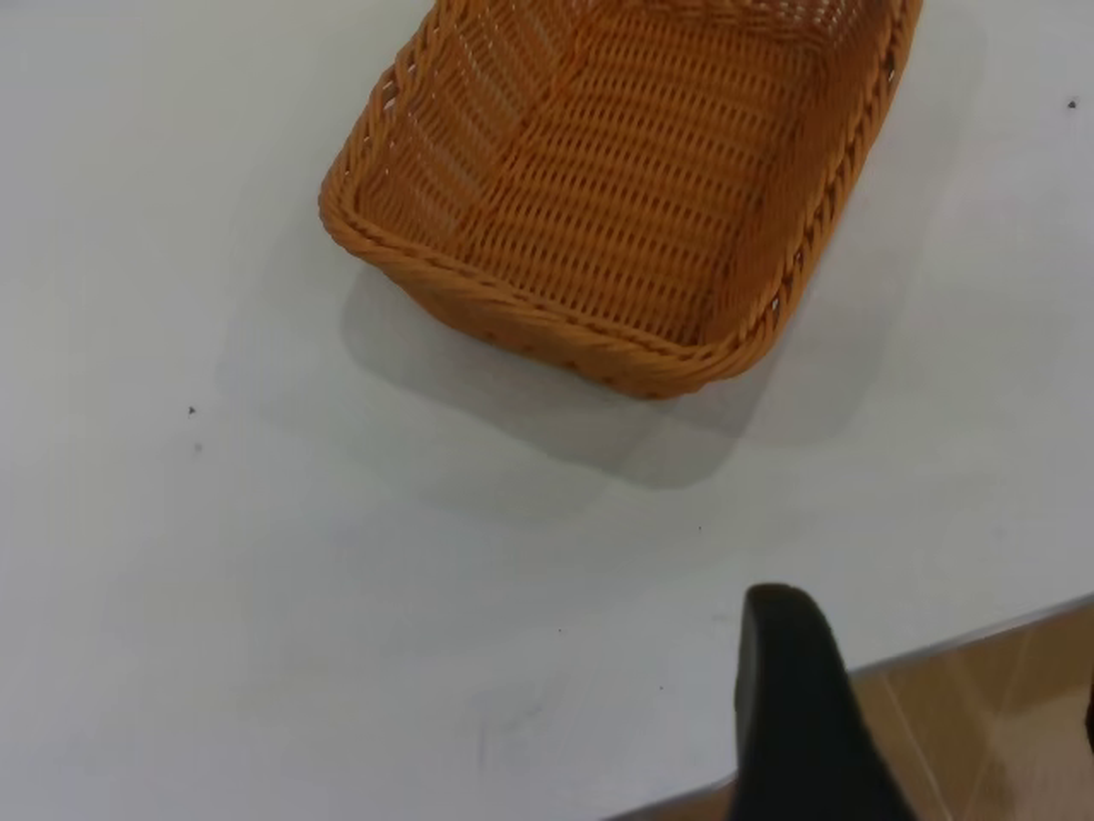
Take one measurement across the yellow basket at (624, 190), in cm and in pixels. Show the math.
Physical size ~ 21.0 cm
Edges: (411, 41), (833, 229)
Apparent size = sqrt((833 - 411)**2 + (229 - 41)**2) = 462 px
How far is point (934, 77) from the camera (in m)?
0.583
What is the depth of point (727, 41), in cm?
57.2
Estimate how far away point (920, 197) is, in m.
0.546
